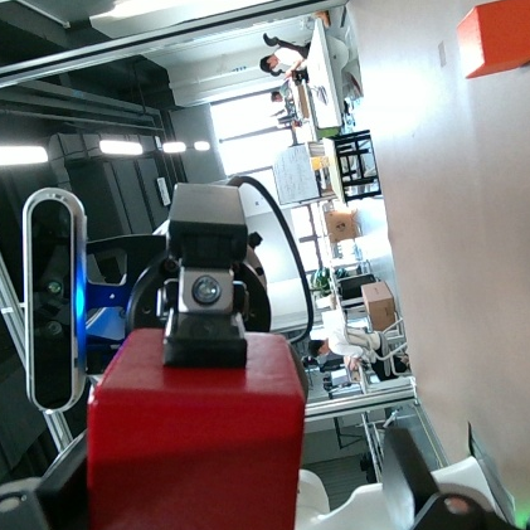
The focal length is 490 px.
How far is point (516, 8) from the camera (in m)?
0.38
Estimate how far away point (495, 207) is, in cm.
54.7
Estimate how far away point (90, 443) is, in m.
0.11
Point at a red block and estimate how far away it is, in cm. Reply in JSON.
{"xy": [197, 447], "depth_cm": 11.6}
